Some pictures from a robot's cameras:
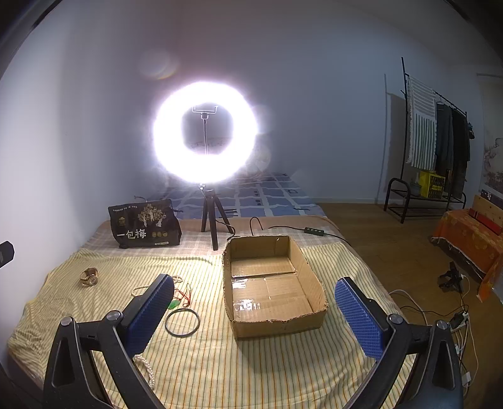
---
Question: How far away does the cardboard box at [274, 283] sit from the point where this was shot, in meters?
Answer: about 0.41 meters

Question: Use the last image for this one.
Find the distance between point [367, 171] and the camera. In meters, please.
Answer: about 1.84 meters

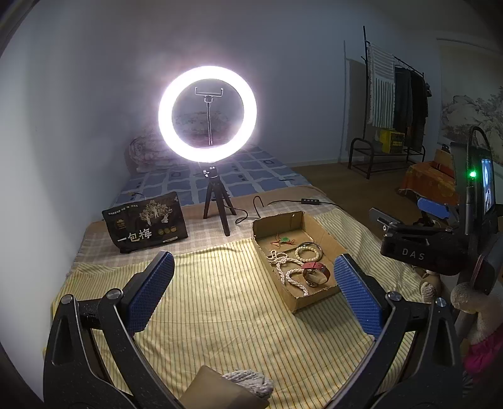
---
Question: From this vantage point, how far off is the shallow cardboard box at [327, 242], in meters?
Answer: about 0.46 meters

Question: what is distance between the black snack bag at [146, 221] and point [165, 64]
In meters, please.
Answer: about 1.49 meters

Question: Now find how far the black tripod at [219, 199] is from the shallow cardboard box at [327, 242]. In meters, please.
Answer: about 0.32 meters

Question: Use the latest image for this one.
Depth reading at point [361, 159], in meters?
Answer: about 2.24 meters

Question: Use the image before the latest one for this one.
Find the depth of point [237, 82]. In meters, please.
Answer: about 1.53 meters

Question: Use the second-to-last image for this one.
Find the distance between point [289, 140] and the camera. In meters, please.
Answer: about 1.74 meters

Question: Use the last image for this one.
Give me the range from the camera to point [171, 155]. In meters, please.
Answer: about 1.17 meters

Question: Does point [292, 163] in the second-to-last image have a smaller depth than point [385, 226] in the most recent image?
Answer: no

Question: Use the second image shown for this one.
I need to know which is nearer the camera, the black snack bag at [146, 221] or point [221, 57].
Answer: the black snack bag at [146, 221]

